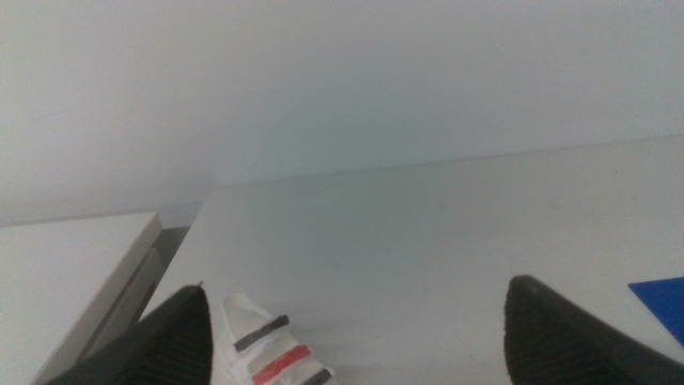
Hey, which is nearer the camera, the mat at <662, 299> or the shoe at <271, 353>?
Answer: The shoe.
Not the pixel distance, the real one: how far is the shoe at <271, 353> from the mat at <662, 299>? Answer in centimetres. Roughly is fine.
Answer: 29 centimetres.
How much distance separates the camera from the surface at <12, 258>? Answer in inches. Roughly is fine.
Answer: 22 inches.
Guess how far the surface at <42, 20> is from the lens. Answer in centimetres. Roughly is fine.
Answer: 57 centimetres.
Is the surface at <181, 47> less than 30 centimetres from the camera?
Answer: No.
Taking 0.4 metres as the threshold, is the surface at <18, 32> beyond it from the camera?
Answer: Yes.
